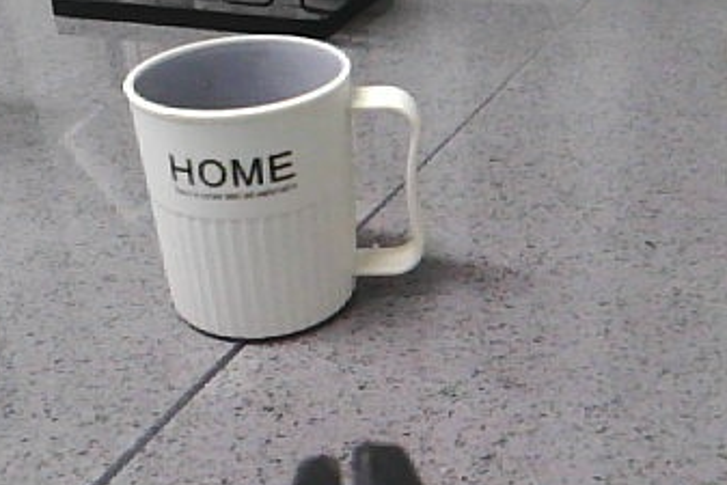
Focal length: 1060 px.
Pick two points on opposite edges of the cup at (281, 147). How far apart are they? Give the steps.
Physical size ≈ 11.5 cm
Edges: (257, 38), (320, 322)
Size in pixels = sqrt((320 - 257)^2 + (322 - 38)^2) = 291 px
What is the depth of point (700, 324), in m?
0.398
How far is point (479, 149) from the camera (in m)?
0.540
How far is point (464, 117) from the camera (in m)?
0.575
